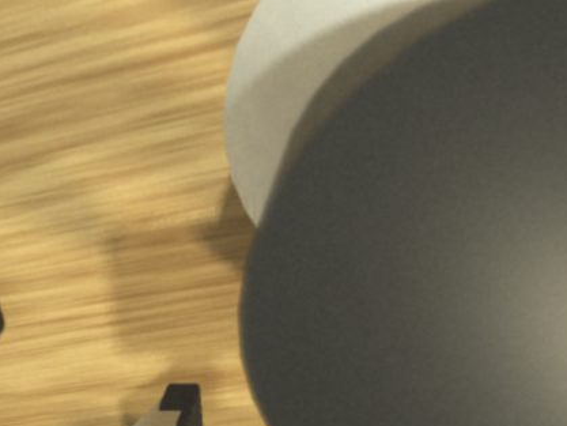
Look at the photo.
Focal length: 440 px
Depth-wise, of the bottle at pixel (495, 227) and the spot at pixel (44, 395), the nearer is the bottle at pixel (495, 227).
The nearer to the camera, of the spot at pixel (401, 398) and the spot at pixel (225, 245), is the spot at pixel (401, 398).
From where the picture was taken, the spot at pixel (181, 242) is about 0.16 m away.
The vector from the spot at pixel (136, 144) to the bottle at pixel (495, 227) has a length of 0.15 m.
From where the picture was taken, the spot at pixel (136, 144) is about 0.15 m away.
